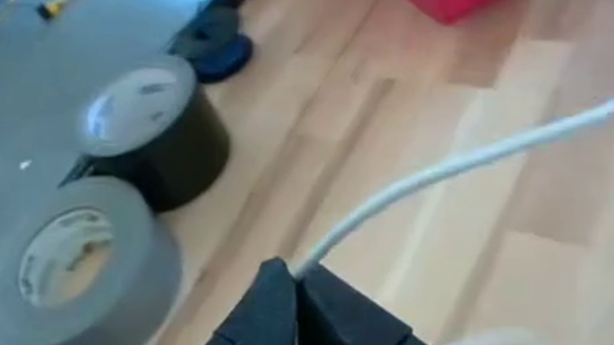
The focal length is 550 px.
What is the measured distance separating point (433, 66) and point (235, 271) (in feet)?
0.725

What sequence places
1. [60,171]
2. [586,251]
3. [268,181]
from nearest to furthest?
[586,251] → [268,181] → [60,171]

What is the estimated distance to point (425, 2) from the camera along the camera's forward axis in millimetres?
471

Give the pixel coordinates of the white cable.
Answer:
[327, 246]

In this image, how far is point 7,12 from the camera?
271.4 centimetres

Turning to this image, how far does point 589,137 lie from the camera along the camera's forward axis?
0.369 metres

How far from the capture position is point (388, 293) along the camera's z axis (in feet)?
1.105

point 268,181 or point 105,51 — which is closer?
point 268,181

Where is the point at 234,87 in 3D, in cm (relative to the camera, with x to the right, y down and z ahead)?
(-6.8, -7.8, 50.2)

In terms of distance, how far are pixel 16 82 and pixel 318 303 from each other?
2545 mm

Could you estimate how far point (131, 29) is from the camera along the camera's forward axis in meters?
2.225

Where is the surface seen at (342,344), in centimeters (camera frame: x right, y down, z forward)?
(0.4, 2.2, 7.1)

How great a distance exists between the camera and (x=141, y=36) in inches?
84.99

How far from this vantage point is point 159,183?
0.406m

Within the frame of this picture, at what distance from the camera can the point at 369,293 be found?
34.0cm

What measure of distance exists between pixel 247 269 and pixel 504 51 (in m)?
0.251

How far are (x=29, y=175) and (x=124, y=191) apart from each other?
65.86 inches

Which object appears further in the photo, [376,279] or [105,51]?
[105,51]
